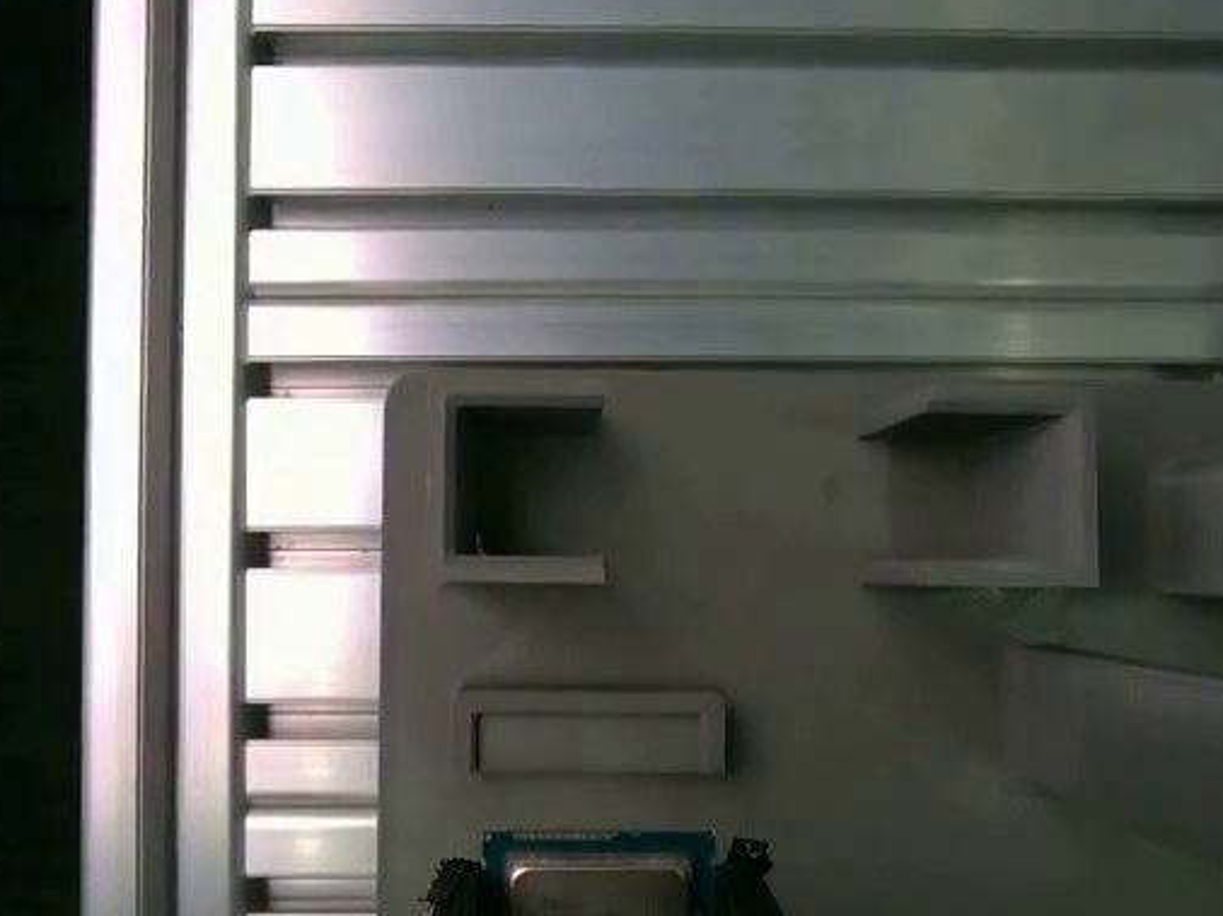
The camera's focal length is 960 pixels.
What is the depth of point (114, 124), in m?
0.227
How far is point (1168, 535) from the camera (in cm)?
21.6
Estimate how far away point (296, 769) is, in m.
0.223
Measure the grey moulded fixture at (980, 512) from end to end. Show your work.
Real span ~ 3.9 cm
Endpoints: (980, 385), (980, 586)
Span in the image = 586 - 385 = 201 px
